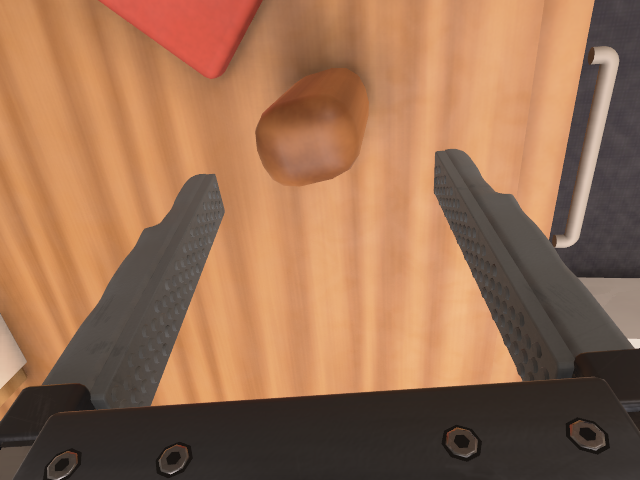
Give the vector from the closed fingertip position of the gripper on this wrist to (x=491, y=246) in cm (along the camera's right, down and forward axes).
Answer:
(4.0, 2.3, -6.0)

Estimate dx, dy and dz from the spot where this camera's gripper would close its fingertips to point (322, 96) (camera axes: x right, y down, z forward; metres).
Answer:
(-0.001, -0.056, 0.072)

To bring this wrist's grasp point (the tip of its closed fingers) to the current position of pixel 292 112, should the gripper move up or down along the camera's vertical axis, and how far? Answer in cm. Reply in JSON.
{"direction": "up", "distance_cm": 4.7}

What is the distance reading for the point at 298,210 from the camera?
0.403 meters

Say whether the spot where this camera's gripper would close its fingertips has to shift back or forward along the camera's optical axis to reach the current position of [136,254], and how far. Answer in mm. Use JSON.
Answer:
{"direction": "back", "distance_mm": 46}

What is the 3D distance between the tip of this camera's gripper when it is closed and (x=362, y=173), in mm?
215

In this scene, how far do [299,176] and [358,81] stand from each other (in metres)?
0.104

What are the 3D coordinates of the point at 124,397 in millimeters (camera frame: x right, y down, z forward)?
(-39, 32, 88)

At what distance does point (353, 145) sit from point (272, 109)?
0.163ft

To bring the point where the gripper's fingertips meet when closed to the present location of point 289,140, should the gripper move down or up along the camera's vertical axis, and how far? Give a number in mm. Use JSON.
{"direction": "up", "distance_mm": 32}

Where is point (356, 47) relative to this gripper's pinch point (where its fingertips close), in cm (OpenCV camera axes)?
(2.5, -12.2, 16.1)

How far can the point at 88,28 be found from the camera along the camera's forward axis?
13.84 inches

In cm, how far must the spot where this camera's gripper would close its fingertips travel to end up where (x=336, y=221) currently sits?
23.7

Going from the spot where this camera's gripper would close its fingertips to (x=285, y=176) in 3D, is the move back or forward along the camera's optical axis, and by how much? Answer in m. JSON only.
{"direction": "forward", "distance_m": 0.083}

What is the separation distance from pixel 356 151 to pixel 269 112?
53 millimetres

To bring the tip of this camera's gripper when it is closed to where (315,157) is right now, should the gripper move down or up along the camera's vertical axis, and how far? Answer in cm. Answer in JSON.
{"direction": "up", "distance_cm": 2.3}

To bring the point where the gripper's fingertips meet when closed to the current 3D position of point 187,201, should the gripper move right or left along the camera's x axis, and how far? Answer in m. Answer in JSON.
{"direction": "left", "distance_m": 0.046}

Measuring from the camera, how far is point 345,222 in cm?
40.2

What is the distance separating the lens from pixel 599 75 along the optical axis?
17.25 inches

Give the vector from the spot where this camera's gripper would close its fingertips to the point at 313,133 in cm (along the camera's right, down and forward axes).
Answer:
(-0.6, -3.5, 6.6)
